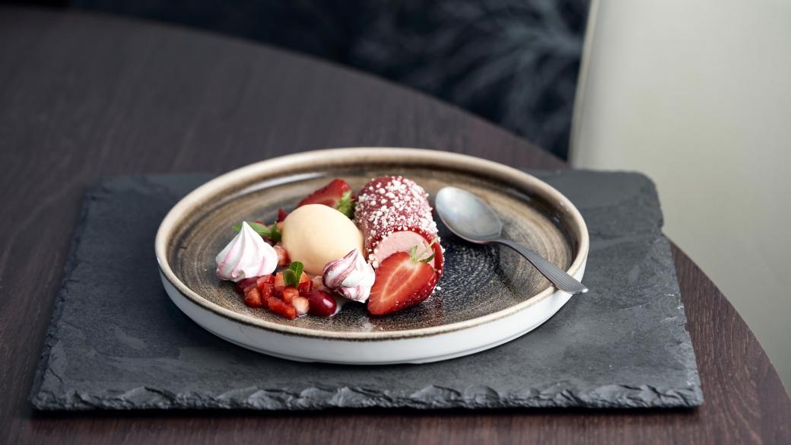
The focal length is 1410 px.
How distant is the sliced strawberry at (x=400, y=284) from the silver spoon at (x=490, y=230)? (in inches)
Close to 3.6 in.
From this vantage point, how far off is the sliced strawberry at (x=400, y=284)? (in inches)
The sliced strawberry at (x=400, y=284) sits about 25.7 in away.
Could you estimate how far the silver spoon is from the camera? (in inches)
Depth: 28.6 in.
What is the true 3D distance from the surface at (x=746, y=284) to the strawberry dessert log at (x=396, y=220)? (in inches)
About 9.4 in apart.
How far into the scene is the strawberry dessert log, counting from the camera? (in inches)
The depth is 27.1 in.
